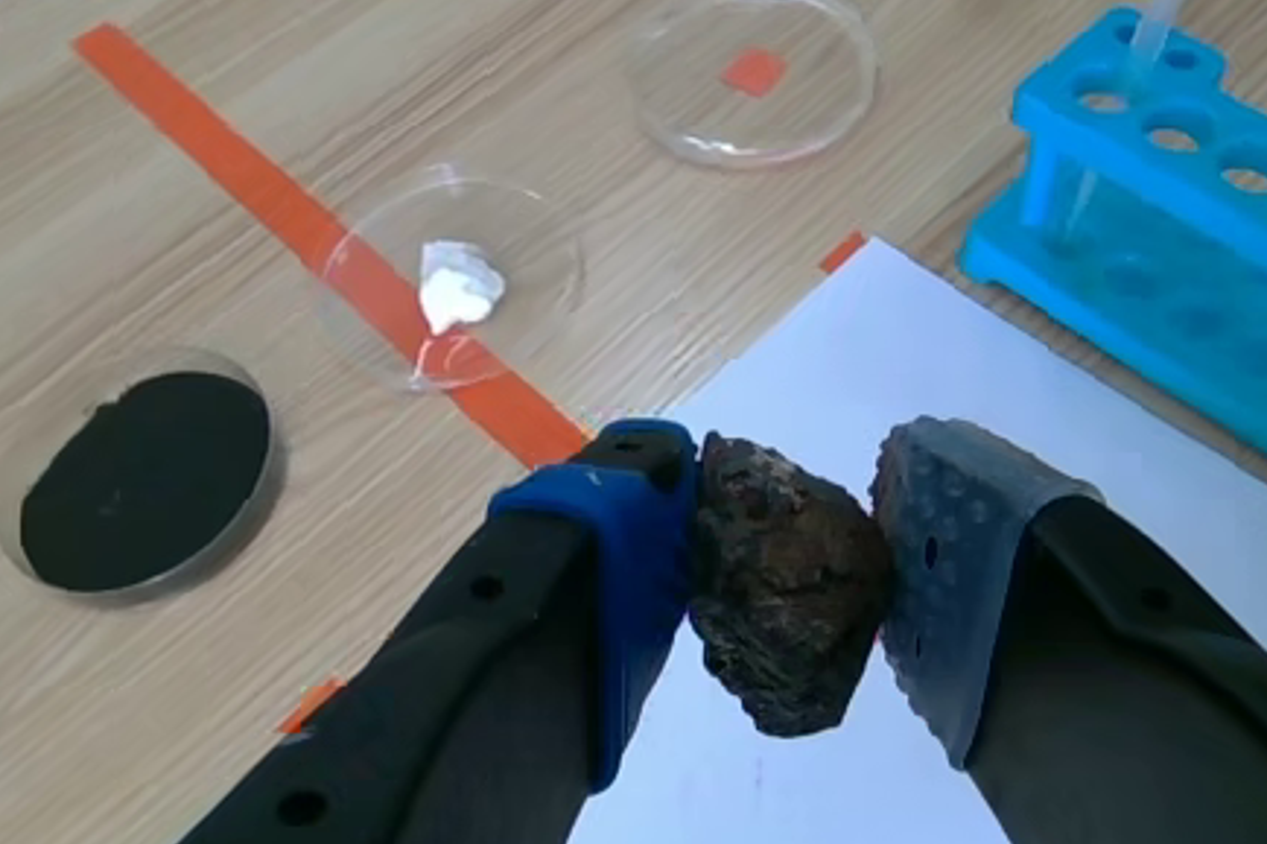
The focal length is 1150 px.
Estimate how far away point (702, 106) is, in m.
0.420
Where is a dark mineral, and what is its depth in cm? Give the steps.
Pixel: (795, 570)
Edges: (781, 735), (800, 467)
Size in the image = √((800 - 781)² + (735 - 467)²) = 269 px
Real size ≈ 3.4 cm
Depth = focal length × real size / size in the image = 1150 × 3.4 / 269 = 14.5 cm
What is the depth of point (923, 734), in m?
0.294
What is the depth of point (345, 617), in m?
0.328
